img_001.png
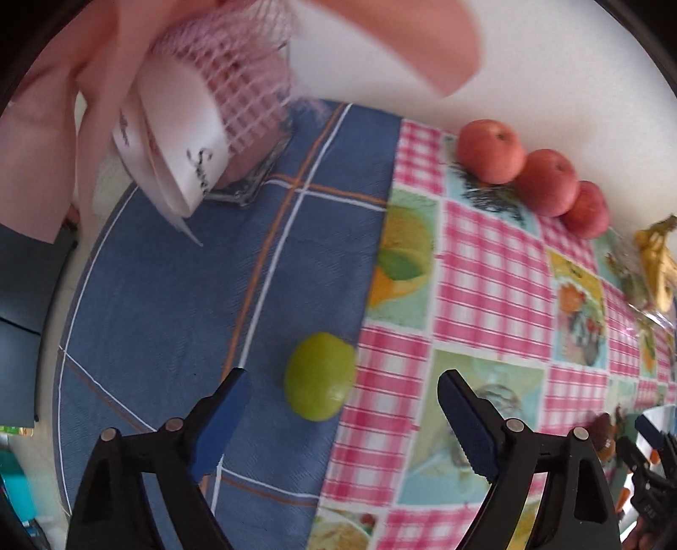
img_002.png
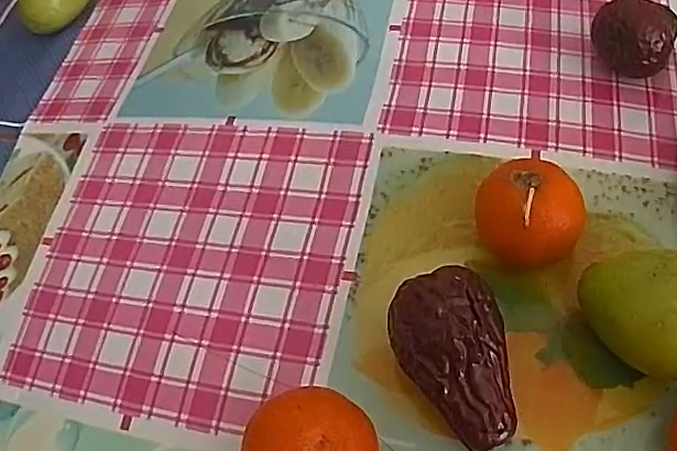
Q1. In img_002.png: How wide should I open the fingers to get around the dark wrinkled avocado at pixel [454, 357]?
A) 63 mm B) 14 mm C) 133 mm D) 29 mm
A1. D)

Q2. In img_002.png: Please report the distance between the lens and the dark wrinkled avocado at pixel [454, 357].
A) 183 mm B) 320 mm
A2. A)

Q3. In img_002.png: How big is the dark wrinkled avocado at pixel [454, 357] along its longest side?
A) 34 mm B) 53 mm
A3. B)

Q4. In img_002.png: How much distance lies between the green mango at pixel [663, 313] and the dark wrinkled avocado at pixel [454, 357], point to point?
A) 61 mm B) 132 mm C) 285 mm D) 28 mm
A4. A)

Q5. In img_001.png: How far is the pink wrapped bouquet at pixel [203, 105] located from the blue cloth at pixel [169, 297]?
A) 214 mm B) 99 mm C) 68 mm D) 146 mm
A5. D)

